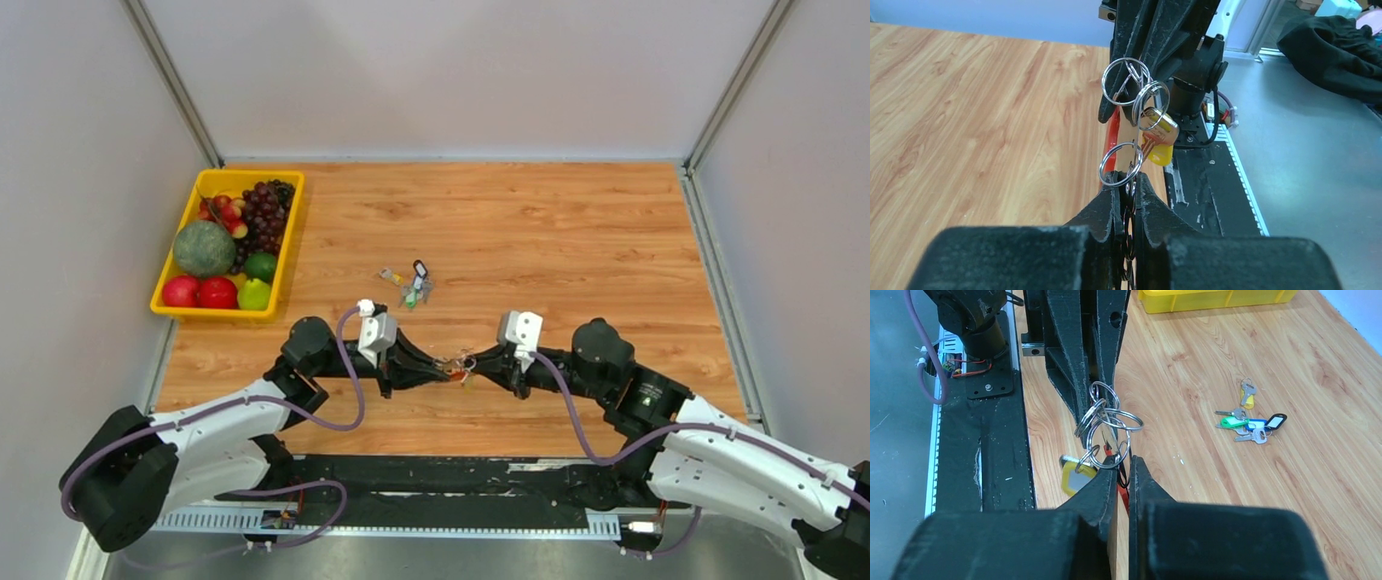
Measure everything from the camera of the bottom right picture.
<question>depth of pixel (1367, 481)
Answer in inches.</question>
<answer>15.4</answer>
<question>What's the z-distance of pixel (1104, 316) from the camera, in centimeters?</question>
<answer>15.5</answer>
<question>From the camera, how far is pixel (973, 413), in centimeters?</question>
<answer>38.8</answer>
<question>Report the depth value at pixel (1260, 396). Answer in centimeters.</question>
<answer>45.4</answer>
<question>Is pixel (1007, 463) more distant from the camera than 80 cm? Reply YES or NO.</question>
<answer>NO.</answer>
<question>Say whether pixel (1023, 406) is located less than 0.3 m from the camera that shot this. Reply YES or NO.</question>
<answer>NO.</answer>
